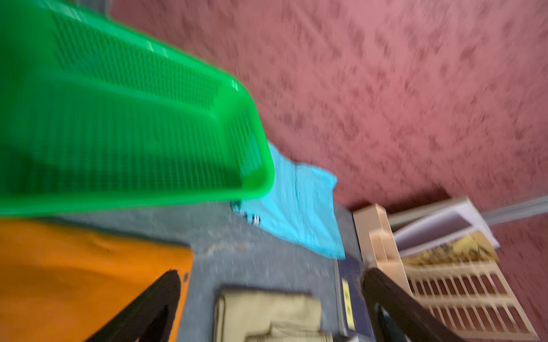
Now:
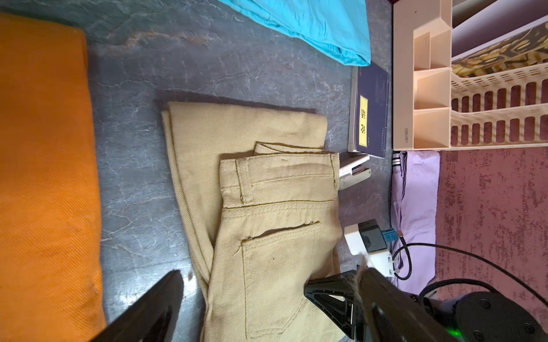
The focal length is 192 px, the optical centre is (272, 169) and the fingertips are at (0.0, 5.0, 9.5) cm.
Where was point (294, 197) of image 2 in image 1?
out of view
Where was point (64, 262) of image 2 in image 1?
out of view
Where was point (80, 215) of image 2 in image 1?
out of view
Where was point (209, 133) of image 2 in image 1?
[243, 316]
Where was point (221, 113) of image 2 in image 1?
[252, 300]
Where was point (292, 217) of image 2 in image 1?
out of view
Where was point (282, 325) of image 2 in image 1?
out of view
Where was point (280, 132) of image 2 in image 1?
[288, 313]
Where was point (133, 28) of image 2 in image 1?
[212, 243]
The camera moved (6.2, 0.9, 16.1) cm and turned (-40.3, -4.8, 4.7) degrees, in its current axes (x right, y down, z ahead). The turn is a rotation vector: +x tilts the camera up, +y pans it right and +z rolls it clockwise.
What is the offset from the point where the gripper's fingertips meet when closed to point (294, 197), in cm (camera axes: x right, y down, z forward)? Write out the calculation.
Match in image 1: out of view, so can't triangulate
Depth: about 27.1 cm
Right of the camera: about 3.1 cm
Down from the camera: about 3.7 cm
From the fingertips = (right, down, depth) - fingertips = (3.1, 3.7, 27.1) - (0.0, 5.0, 9.5) = (3.1, -1.3, 17.6) cm
Is that point where the fingertips would close? no
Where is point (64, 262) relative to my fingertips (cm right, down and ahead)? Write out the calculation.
Match in image 1: out of view, so can't triangulate
Depth: about 14.2 cm
Right of the camera: about -15.4 cm
Down from the camera: about 6.5 cm
From the fingertips = (right, down, depth) - fingertips = (-15.4, 6.5, 14.2) - (0.0, 5.0, 9.5) = (-15.4, 1.5, 4.7) cm
Is that point where the fingertips would close? no
